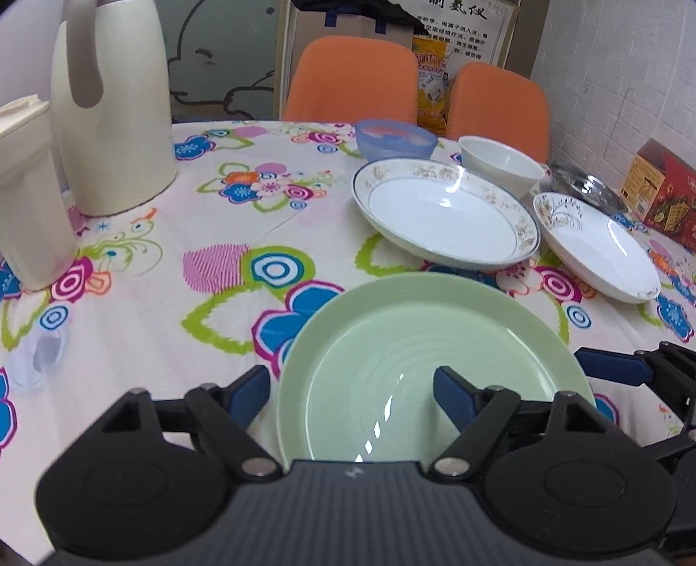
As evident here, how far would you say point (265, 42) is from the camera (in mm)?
1088

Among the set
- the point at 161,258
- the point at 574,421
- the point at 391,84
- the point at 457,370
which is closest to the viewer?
the point at 574,421

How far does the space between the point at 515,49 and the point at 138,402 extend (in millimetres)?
1630

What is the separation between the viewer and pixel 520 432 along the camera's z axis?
0.08 m

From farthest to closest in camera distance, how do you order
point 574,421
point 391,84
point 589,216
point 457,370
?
point 391,84 → point 589,216 → point 457,370 → point 574,421

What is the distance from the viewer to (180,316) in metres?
0.19

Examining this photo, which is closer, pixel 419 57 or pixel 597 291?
pixel 597 291

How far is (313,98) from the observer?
81.0 centimetres

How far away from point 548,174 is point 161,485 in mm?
641

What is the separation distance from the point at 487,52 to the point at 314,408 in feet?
5.02

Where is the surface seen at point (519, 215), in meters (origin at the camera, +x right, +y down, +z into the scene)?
(0.169, -0.068, 0.288)

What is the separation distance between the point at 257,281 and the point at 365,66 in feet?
2.69

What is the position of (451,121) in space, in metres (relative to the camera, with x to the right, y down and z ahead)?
(0.300, -0.477, 0.849)

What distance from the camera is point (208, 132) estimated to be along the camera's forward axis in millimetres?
424

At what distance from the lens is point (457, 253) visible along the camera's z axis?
25.9 centimetres

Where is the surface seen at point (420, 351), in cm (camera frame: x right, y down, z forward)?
(4.0, 3.8, 17.6)

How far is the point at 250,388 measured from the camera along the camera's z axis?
124mm

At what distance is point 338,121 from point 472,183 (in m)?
0.63

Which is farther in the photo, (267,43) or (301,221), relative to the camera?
(267,43)

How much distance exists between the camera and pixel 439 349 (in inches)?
7.00

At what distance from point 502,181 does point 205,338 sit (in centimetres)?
32.8

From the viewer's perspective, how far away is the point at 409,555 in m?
0.04

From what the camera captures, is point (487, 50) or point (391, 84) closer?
point (391, 84)
